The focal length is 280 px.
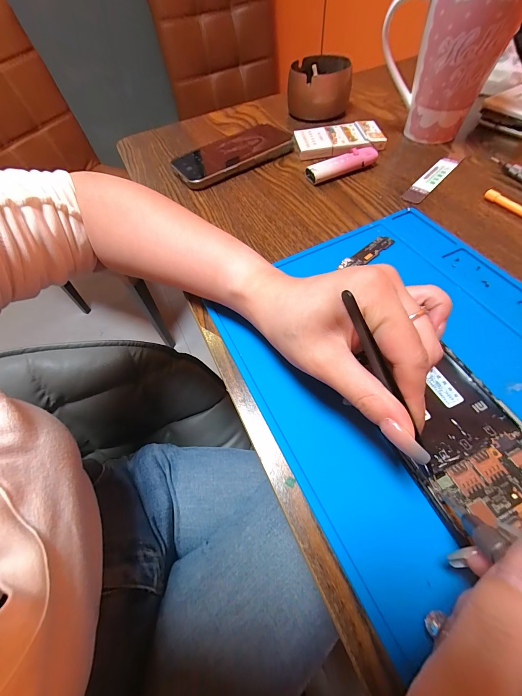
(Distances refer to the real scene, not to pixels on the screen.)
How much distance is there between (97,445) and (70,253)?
0.363 metres

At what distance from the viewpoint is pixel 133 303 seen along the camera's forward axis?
1.370 m

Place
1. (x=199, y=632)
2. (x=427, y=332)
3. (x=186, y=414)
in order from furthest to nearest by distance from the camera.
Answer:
1. (x=186, y=414)
2. (x=199, y=632)
3. (x=427, y=332)

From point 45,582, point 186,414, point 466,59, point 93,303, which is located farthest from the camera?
point 93,303

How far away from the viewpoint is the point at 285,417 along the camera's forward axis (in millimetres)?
184

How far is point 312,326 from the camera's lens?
14.4cm

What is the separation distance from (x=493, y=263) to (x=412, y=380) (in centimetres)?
19.0

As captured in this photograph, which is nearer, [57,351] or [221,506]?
[221,506]

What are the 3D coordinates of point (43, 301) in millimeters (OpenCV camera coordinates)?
(-946, -203, 1227)

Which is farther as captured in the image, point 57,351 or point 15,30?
point 15,30

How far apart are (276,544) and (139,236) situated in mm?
290

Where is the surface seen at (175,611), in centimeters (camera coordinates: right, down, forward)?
(-8.1, 25.1, 26.9)

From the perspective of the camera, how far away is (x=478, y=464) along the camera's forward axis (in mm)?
154

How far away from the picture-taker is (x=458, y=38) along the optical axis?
0.269 meters

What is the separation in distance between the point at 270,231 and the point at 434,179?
0.630ft

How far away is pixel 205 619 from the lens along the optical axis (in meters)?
0.252

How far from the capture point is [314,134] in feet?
1.186

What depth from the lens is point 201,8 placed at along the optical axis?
93.8 centimetres

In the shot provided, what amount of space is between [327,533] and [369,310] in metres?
0.119

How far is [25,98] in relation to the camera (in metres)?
0.804

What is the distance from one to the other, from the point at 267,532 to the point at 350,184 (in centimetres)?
37.5

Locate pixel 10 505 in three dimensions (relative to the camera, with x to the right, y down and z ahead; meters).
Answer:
(-0.151, 0.095, 0.170)
